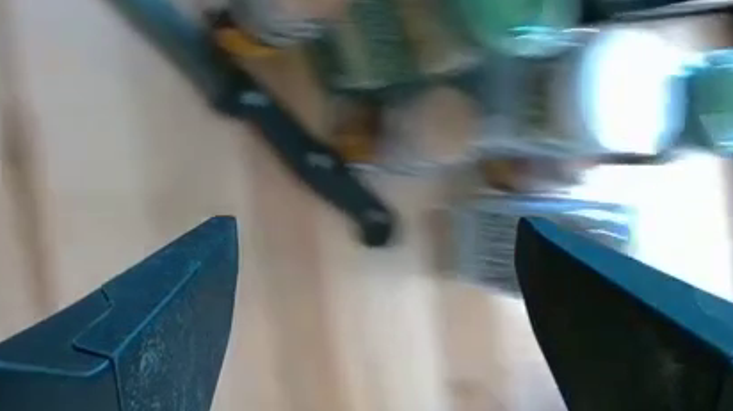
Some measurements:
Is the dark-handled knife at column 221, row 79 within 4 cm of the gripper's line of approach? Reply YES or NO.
NO

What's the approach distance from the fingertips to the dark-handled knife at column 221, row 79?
Close to 13.3 cm.

